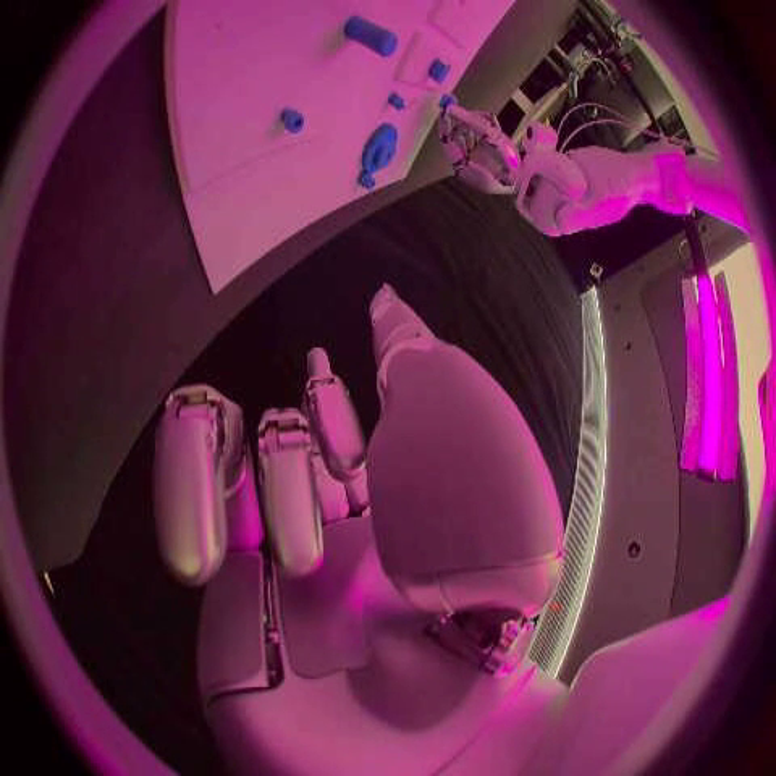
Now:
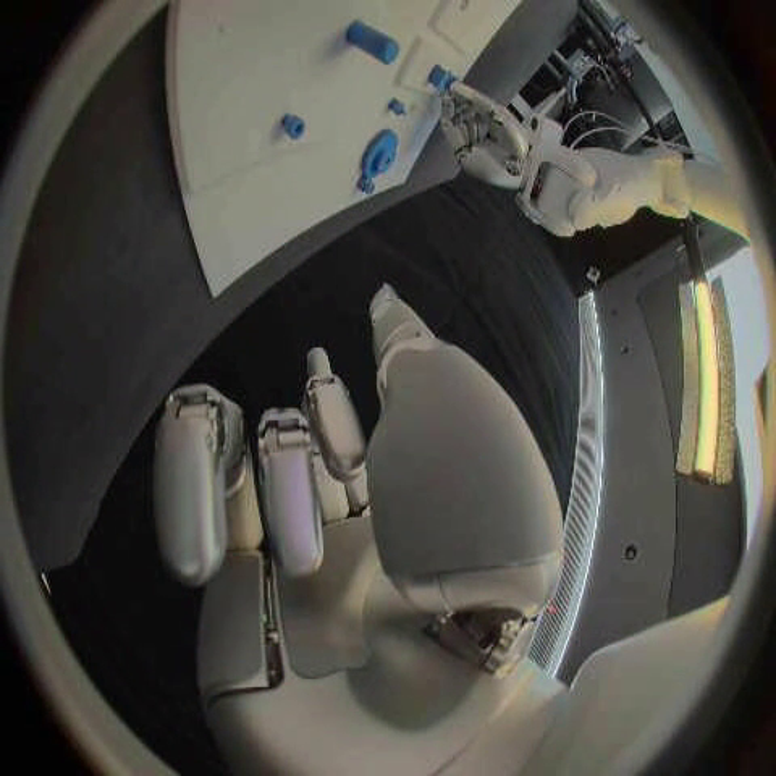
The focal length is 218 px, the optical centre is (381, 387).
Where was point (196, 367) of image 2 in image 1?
[196, 367]
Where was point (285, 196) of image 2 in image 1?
[284, 192]
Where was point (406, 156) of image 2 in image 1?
[406, 151]
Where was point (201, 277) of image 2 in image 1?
[201, 274]
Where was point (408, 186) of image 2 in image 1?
[409, 182]
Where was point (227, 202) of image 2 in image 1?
[225, 199]
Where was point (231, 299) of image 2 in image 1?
[231, 297]
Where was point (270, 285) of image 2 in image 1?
[271, 283]
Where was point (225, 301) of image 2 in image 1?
[225, 299]
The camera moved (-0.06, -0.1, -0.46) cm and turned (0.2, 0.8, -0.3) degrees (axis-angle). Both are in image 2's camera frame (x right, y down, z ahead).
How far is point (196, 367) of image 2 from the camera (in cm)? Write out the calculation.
Same point in image 1: (196, 367)
Lens distortion: too large to triangulate
Depth by eye ≈ 22.6 cm
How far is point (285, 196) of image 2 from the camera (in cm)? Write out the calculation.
Same point in image 1: (284, 192)
Lens distortion: too large to triangulate
Depth by eye ≈ 17.8 cm
